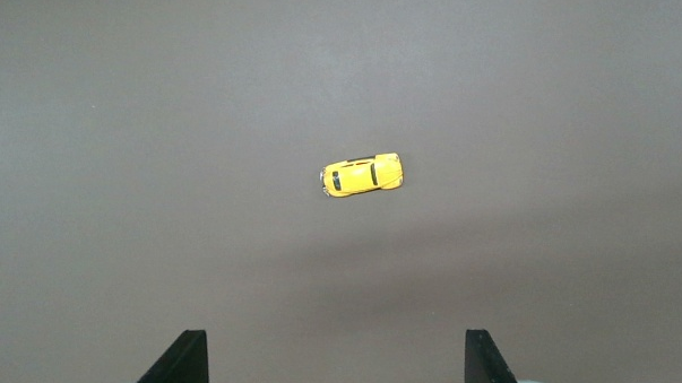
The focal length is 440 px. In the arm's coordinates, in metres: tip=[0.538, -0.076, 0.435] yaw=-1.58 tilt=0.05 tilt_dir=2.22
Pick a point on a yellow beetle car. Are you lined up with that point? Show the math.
Yellow beetle car: pixel (357, 175)
Spot straight below the gripper: (369, 182)
Error right in the image ≈ -0.015 m
Error up in the image ≈ 0.010 m
Image right, in the arm's axes = (cos(yaw), sin(yaw)) = (cos(-1.58), sin(-1.58)) = (-0.009, -1.000)
Image up, in the arm's axes = (-sin(yaw), cos(yaw)) = (1.000, -0.009)
Move = error right · image right + error up · image up = -0.015 · (-0.009, -1.000) + 0.010 · (1.000, -0.009) = (0.010, 0.015) m
Goal = tip + move = (0.538, -0.076) + (0.010, 0.015) = (0.548, -0.061) m
Distance to move = √(0.010² + 0.015²) = 0.018 m
Lined up (within 0.02 m)? 0.018 < 0.02, so yes
